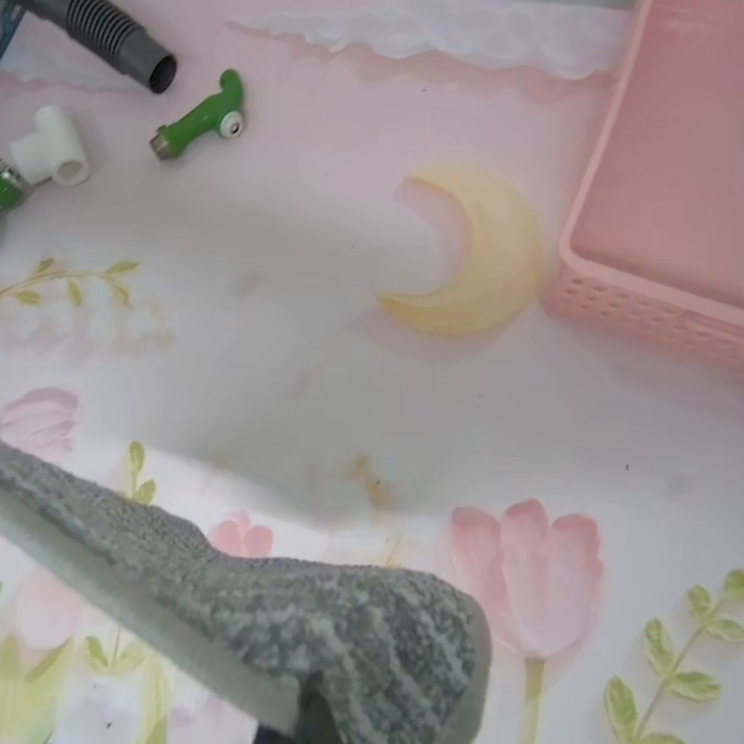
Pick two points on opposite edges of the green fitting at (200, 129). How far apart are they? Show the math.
True span ≈ 9.5 cm
Edges: (166, 159), (243, 92)
Apparent span = √((243 − 166)² + (159 − 92)²) = 102 px
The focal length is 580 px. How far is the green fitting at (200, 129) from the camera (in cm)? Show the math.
Depth = focal length × true span / apparent span = 580 × 9.5 / 102 = 54.0 cm
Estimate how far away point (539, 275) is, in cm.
47.1
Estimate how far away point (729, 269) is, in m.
0.451
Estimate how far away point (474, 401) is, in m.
0.445
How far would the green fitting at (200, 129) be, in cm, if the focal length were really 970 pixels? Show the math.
Depth = focal length × true span / apparent span = 970 × 9.5 / 102 = 90.3 cm
